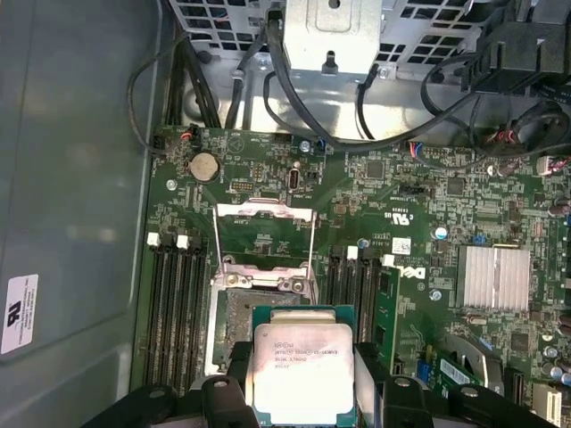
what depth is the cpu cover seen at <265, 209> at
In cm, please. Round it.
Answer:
25 cm
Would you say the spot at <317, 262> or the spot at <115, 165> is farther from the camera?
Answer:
The spot at <317, 262>
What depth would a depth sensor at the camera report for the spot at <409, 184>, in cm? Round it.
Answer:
25 cm
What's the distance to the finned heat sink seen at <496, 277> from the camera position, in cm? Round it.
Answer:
24 cm
